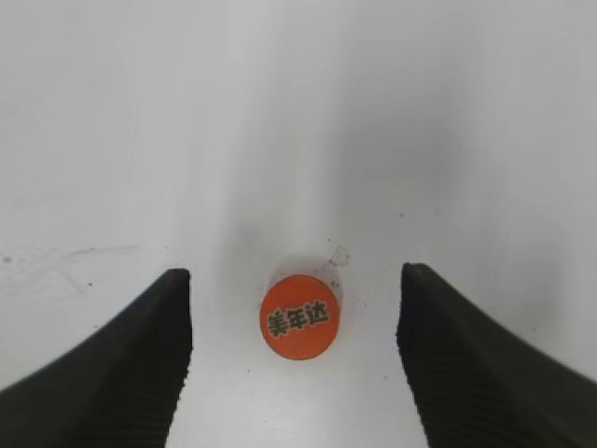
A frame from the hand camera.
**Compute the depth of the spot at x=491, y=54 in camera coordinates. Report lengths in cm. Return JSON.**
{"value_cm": 16.4}

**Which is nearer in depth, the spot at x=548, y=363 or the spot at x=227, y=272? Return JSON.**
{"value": "spot at x=548, y=363"}

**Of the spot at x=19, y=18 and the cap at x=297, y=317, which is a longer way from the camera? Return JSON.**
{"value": "spot at x=19, y=18"}

